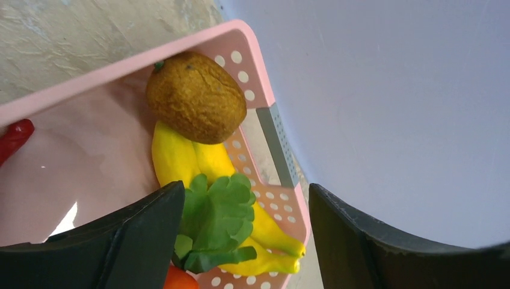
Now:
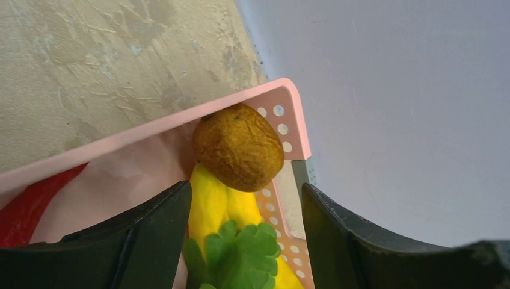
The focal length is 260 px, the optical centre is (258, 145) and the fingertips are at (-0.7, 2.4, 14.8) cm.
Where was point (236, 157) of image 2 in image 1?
[192, 109]
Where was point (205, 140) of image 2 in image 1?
[158, 95]
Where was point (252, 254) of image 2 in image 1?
[226, 204]
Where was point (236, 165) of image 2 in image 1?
[193, 117]
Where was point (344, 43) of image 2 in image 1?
out of view
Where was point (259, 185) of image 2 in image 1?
[221, 136]
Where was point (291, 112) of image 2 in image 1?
[250, 58]
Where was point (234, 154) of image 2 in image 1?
[190, 106]
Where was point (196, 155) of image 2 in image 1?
[152, 111]
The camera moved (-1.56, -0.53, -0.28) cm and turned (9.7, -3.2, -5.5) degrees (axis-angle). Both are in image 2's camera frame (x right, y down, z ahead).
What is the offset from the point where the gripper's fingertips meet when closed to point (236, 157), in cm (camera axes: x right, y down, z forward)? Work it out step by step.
Same point in image 1: (192, 109)
Lens distortion: small
With the camera's turn undone = (192, 109) rotated by (-9.7, 3.2, 5.5) degrees = (209, 148)
Disparity in x = 209 - 236 = -27 px
Pixels from centre = 209 - 258 = -49 px
Depth = (focal length × move right - pixels from centre × move ahead) / disparity = (260 × (-1.56) - (-49) × (-0.28)) / (-27) = (-405.6 - 13.72) / (-27) = -419.32 / (-27) = 15.5 cm
Right of the camera = (x - centre x) × depth / focal length = (236 - 258) × 15.5 / 260 = -1.3 cm
Down from the camera = (y - centre y) × depth / focal length = (157 - 145) × 15.5 / 260 = 0.7 cm
Offset = (right, down, depth) - fingertips = (-1.3, 0.7, 15.5) - (-0.7, 2.4, 14.8) = (-0.6, -1.7, 0.7) cm
Would closing now pinch that exact spot? no
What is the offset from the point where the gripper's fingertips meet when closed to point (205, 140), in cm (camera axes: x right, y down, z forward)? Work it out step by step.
Same point in image 1: (158, 95)
Lens distortion: small
With the camera's turn undone = (158, 95) rotated by (-9.7, 3.2, 5.5) degrees = (179, 132)
Disparity in x = 179 - 205 = -26 px
Pixels from centre = 179 - 258 = -79 px
Depth = (focal length × move right - pixels from centre × move ahead) / disparity = (260 × (-1.56) - (-79) × (-0.28)) / (-26) = (-405.6 - 22.12) / (-26) = -427.72 / (-26) = 16.5 cm
Right of the camera = (x - centre x) × depth / focal length = (205 - 258) × 16.5 / 260 = -3.4 cm
Down from the camera = (y - centre y) × depth / focal length = (140 - 145) × 16.5 / 260 = -0.3 cm
Offset = (right, down, depth) - fingertips = (-3.4, -0.3, 16.5) - (-0.7, 2.4, 14.8) = (-2.7, -2.7, 1.7) cm
Would closing now pinch that exact spot? no
